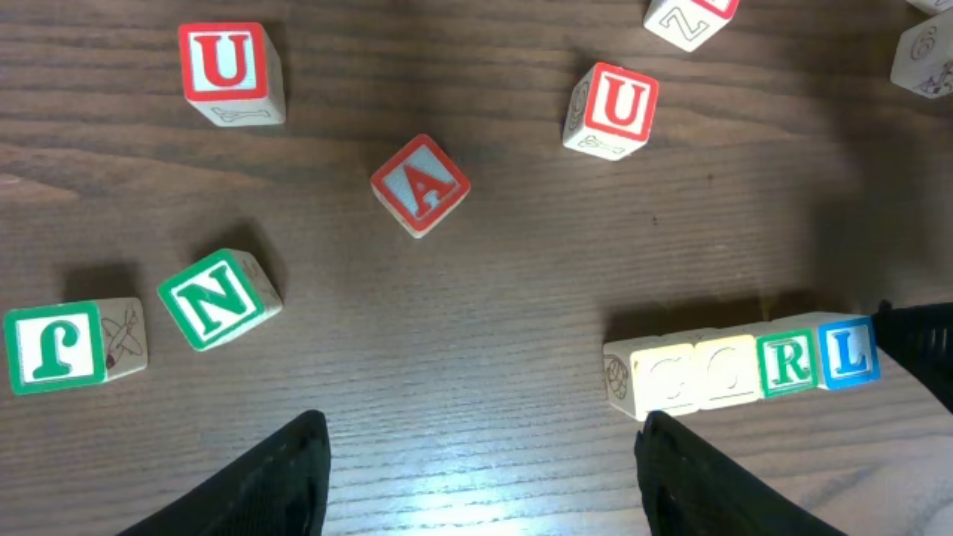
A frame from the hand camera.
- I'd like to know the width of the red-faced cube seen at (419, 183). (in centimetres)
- 3.1 cm
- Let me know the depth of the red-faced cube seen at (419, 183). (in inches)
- 7.6 in
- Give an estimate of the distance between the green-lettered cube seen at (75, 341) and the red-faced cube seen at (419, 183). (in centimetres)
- 13.6 cm
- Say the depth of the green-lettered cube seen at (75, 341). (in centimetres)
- 17.1 cm
